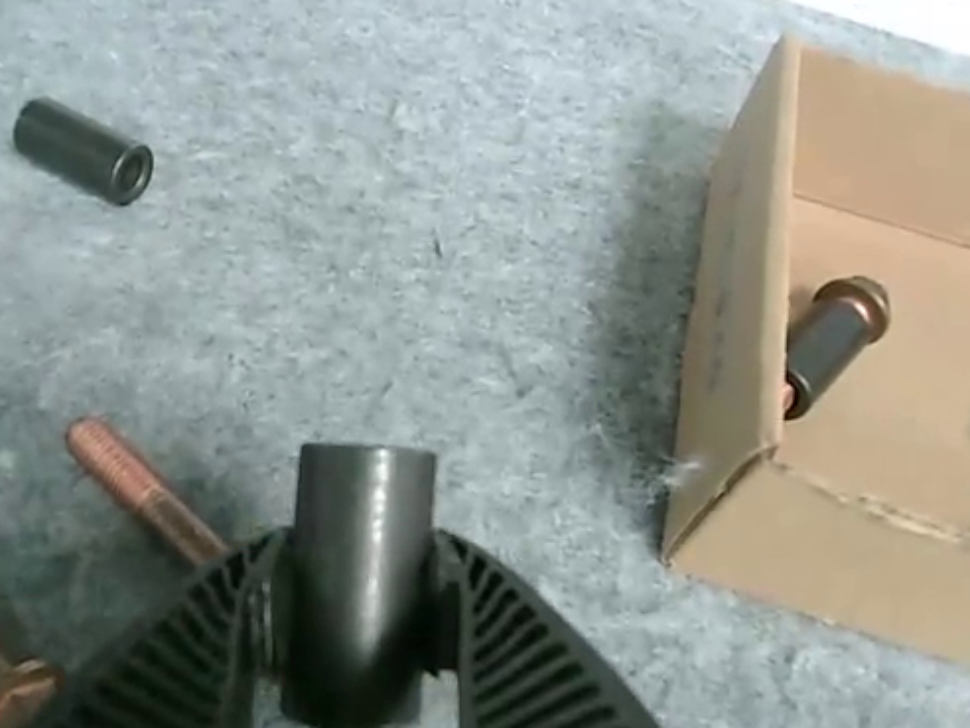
(1) Which of the bolt located at x=6, y=691 or the black metal sleeve located at x=93, y=156 is the shorter distance from the camera?
Solution: Looks like the bolt.
